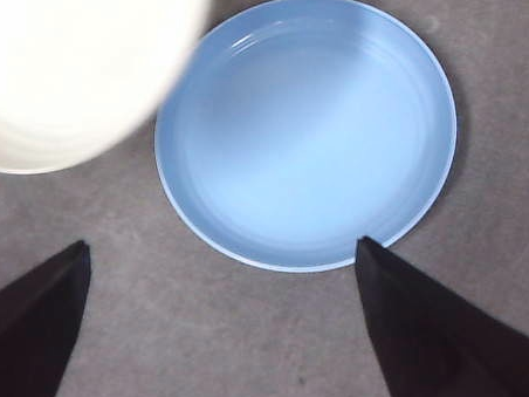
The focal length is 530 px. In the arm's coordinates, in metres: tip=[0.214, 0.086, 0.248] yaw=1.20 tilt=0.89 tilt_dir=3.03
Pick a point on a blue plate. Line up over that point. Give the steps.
Blue plate: pixel (307, 131)
Spot straight below the gripper: (332, 349)
Offset right in the picture ≈ -0.004 m
Offset up in the picture ≈ 0.140 m
Picture right, in the arm's axes = (cos(yaw), sin(yaw)) = (cos(1.20), sin(1.20)) = (0.362, 0.932)
Picture up, in the arm's axes = (-sin(yaw), cos(yaw)) = (-0.932, 0.362)
Move = offset right × picture right + offset up × picture up = -0.004 × (0.362, 0.932) + 0.140 × (-0.932, 0.362) = (-0.132, 0.047) m
New position = tip + move = (0.214, 0.086) + (-0.132, 0.047) = (0.082, 0.133) m
Length of the move = √((-0.132)² + 0.047²) = 0.140 m
Lined up already (within 0.02 m)? 0.140 ≥ 0.02, so no
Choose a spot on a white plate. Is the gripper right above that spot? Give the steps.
White plate: pixel (55, 8)
Spot straight below the gripper: (332, 349)
Offset right in the picture ≈ -0.115 m
Offset up in the picture ≈ 0.155 m
Picture right, in the arm's axes = (cos(yaw), sin(yaw)) = (cos(1.20), sin(1.20)) = (0.362, 0.932)
Picture up, in the arm's axes = (-sin(yaw), cos(yaw)) = (-0.932, 0.362)
Move = offset right × picture right + offset up × picture up = -0.115 × (0.362, 0.932) + 0.155 × (-0.932, 0.362) = (-0.186, -0.051) m
New position = tip + move = (0.214, 0.086) + (-0.186, -0.051) = (0.028, 0.035) m
Length of the move = √((-0.186)² + (-0.051)²) = 0.193 m
Lined up (within 0.02 m)? 0.193 ≥ 0.02, so no
